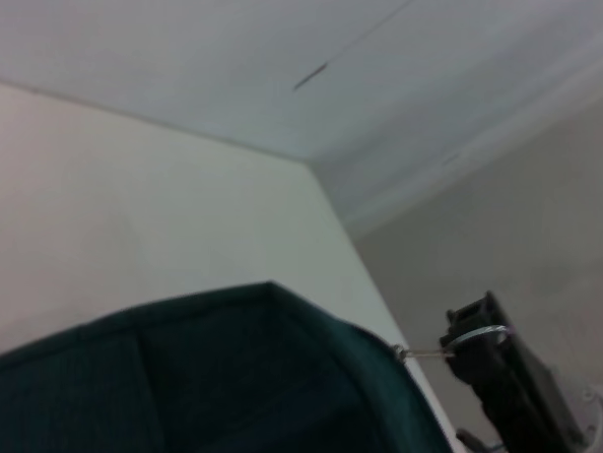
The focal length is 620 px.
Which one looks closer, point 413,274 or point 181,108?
point 181,108

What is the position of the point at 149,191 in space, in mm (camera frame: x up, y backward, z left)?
(30, -532, 131)

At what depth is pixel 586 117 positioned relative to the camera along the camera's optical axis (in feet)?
4.743

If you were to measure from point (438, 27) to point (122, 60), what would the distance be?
35.6cm

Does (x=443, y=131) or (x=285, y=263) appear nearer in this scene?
(x=285, y=263)

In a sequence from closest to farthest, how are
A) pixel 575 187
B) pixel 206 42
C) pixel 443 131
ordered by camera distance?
pixel 206 42 → pixel 443 131 → pixel 575 187

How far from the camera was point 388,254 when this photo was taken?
1.613 meters

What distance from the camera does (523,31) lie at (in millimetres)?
799

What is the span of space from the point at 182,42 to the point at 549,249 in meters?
1.243

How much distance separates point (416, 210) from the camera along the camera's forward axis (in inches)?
62.03

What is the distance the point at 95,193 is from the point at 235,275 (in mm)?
161

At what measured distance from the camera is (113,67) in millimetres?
485

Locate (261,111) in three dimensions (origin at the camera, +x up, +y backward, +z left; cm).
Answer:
(12.7, -68.1, 4.4)

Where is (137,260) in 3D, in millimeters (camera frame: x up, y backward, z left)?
(-26, -468, 124)

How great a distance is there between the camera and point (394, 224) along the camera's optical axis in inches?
62.83

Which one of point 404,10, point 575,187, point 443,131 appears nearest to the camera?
point 404,10

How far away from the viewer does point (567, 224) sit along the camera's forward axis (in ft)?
4.882

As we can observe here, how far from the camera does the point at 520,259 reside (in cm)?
152.7

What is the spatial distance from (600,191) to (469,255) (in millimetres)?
328

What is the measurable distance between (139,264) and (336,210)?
0.825 m

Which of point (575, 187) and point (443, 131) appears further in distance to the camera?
point (575, 187)

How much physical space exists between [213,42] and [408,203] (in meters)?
1.069

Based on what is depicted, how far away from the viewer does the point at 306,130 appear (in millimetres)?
791
